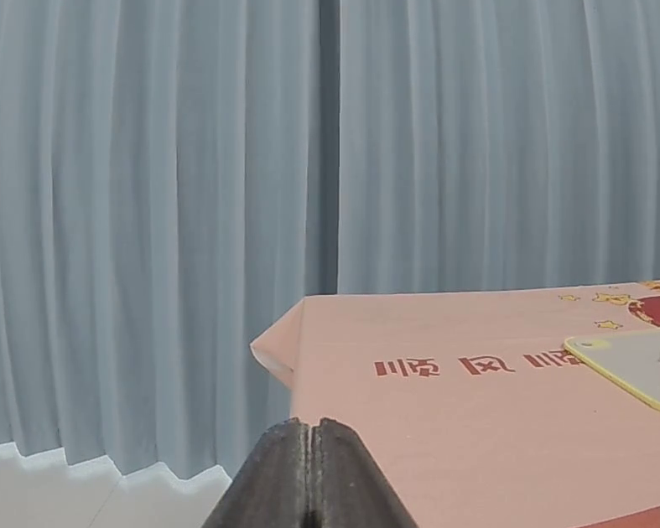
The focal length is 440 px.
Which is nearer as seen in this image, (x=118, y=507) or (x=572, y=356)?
(x=572, y=356)

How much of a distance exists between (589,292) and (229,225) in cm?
89.7

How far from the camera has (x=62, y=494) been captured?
1.161 m

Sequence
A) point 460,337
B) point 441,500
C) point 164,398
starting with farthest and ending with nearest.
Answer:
1. point 164,398
2. point 460,337
3. point 441,500

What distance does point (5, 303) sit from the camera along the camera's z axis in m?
1.209

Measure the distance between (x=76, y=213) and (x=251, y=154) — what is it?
1.900 ft

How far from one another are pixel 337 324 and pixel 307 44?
0.870 meters

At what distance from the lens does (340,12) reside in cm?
110.3

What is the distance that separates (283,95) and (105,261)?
0.722 meters

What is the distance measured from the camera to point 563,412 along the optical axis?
1.131 feet

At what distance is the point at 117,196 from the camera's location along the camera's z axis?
118.3 cm

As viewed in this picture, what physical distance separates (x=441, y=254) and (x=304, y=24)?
780 millimetres

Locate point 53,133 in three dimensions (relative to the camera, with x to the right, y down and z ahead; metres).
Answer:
(-0.840, -0.380, 1.127)

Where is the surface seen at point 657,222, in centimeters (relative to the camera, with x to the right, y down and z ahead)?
(112.3, -11.0, 130.2)

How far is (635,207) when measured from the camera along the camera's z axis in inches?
49.82

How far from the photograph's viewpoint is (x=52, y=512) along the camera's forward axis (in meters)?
1.074

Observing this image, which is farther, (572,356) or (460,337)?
(460,337)

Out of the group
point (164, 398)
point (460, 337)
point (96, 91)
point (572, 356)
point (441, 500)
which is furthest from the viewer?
point (164, 398)

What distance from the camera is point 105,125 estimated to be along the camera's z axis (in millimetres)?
1134

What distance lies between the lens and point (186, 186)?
1.205 meters

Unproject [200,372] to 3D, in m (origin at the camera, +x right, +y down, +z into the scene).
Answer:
(-0.391, 0.339, 1.290)

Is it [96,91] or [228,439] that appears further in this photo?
[228,439]

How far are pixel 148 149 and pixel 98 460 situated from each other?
108.3 centimetres
